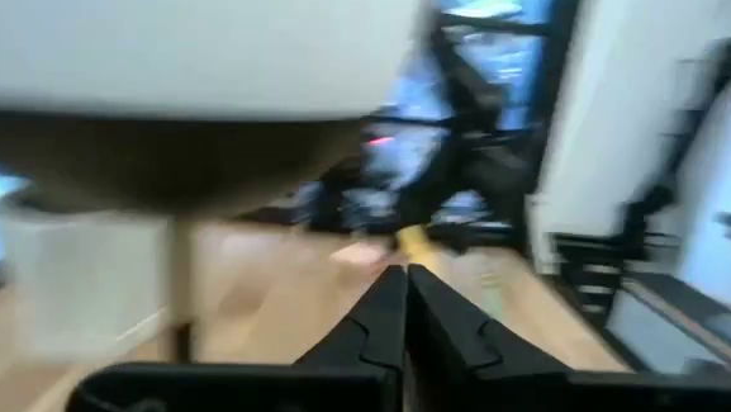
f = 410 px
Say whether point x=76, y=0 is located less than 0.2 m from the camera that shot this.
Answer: yep
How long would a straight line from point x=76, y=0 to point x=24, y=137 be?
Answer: 0.04 m
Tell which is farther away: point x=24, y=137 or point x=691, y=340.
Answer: point x=691, y=340
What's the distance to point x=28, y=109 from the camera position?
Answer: 0.11 m
